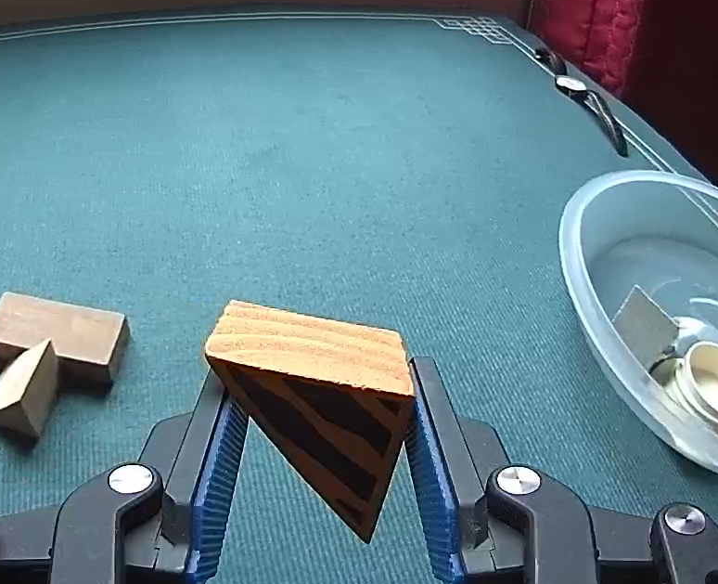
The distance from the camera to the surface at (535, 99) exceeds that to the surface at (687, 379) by 9.1in.
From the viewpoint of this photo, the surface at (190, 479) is 3.2in away.
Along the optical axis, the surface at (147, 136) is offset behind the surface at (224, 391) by 9.1in.
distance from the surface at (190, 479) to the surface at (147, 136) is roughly 12.1in
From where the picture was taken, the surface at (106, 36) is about 17.1in away.
